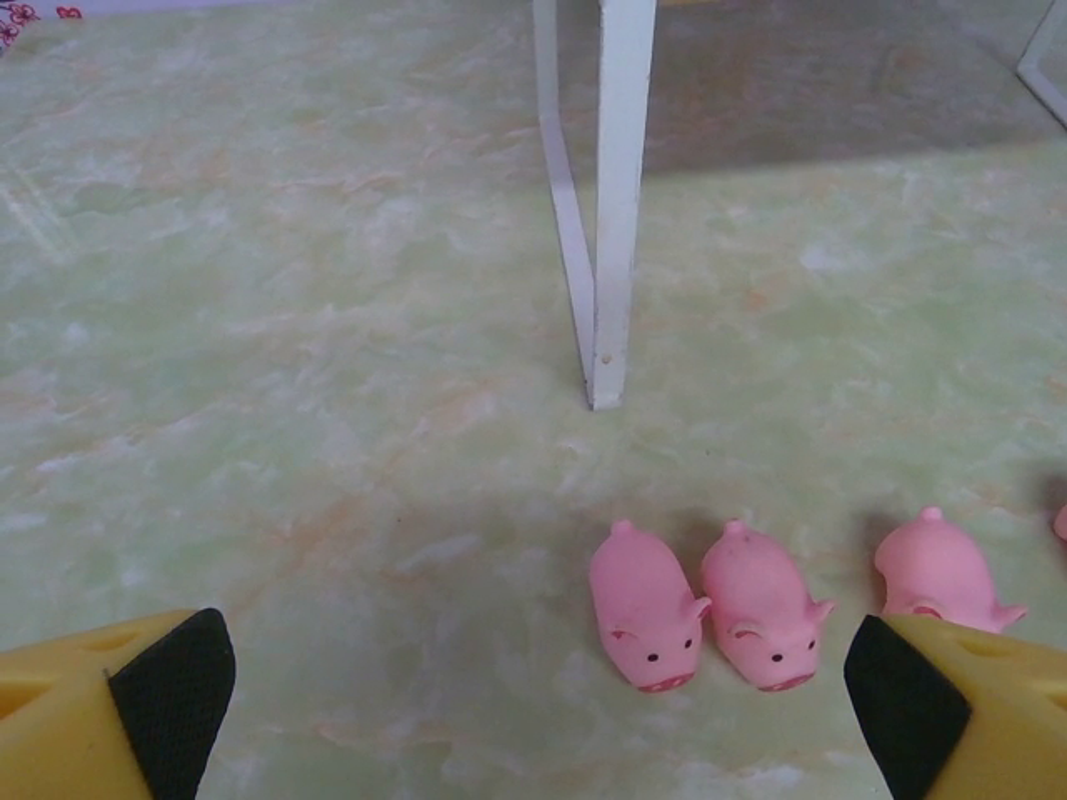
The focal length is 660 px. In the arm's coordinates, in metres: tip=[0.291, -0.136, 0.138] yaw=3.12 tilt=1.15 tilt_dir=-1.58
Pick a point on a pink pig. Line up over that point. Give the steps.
Pink pig: at (769, 620)
Going straight down, the gripper lands at: (547, 745)
Error right in the picture ≈ 0.064 m
Error up in the picture ≈ 0.029 m
Picture right, in the arm's axes = (cos(yaw), sin(yaw)) = (cos(3.12), sin(3.12)) = (-1.000, 0.022)
Picture up, in the arm's axes = (-sin(yaw), cos(yaw)) = (-0.022, -1.000)
Move = error right * picture right + error up * picture up = 0.064 * (-1.000, 0.022) + 0.029 * (-0.022, -1.000) = (-0.065, -0.028) m
Target = tip + move = (0.291, -0.136) + (-0.065, -0.028) = (0.226, -0.164) m
Distance to move = sqrt((-0.065)^2 + (-0.028)^2) = 0.071 m
Lined up before the move (within 0.02 m)? 0.071 >= 0.02, so no
